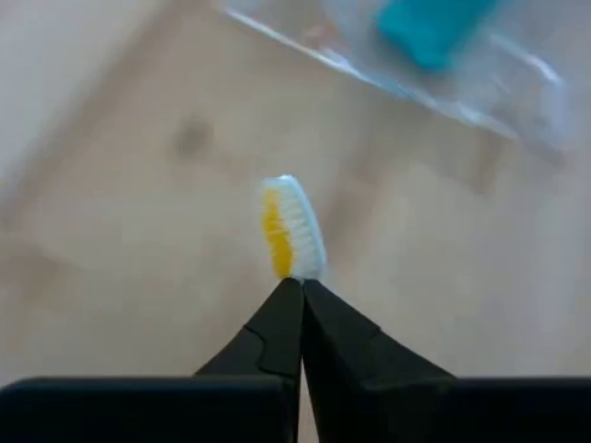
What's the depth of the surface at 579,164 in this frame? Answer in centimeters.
21.1 centimeters or so.

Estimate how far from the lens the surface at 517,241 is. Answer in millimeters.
Close to 187 millimeters.

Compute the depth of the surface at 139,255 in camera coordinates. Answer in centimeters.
14.2 centimeters.

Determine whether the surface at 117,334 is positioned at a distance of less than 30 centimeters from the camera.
yep

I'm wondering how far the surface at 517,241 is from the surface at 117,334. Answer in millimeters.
It's about 173 millimeters.

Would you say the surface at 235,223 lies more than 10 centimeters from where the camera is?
yep

